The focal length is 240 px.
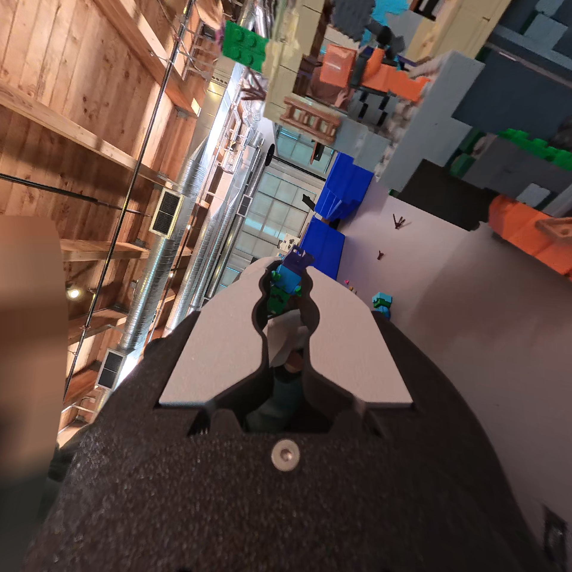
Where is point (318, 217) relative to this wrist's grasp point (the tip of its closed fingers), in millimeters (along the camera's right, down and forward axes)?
(168, -354, 1119)

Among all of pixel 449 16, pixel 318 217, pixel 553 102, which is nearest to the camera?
pixel 449 16

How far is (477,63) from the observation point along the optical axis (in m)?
0.085

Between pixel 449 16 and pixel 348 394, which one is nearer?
pixel 348 394

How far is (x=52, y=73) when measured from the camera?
2213mm

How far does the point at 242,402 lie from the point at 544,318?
0.142 meters

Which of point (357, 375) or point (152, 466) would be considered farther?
point (357, 375)

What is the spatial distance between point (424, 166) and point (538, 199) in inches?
2.54

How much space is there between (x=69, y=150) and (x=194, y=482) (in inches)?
149.26

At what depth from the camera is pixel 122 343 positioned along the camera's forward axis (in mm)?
3928

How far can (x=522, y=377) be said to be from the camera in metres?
0.111

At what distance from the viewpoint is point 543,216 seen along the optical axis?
0.106 metres

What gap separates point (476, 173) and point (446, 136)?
0.021 metres

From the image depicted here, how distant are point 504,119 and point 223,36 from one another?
6.84 inches

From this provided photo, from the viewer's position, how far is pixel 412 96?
100 millimetres

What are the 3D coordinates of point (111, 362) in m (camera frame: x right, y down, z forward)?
(-2.830, 1.243, 3.888)

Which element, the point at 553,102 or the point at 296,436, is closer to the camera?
the point at 296,436

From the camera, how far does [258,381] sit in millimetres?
70

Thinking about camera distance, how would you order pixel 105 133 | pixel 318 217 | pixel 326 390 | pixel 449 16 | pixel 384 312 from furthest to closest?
pixel 105 133
pixel 318 217
pixel 384 312
pixel 449 16
pixel 326 390

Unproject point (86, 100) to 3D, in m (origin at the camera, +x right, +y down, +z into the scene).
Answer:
(-2.145, -1.995, 2.581)

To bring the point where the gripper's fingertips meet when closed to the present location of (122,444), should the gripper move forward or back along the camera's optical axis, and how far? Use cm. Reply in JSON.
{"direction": "back", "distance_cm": 9.0}

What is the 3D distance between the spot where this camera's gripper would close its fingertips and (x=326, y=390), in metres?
0.086

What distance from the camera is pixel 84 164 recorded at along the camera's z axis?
2832 mm

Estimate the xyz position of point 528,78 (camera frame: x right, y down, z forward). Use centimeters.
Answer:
(12.7, -10.9, 12.6)

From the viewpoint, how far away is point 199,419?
61 millimetres

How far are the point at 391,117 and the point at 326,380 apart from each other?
148 millimetres

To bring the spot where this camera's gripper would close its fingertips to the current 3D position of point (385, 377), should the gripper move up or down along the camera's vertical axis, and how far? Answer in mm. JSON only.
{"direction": "down", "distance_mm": 35}
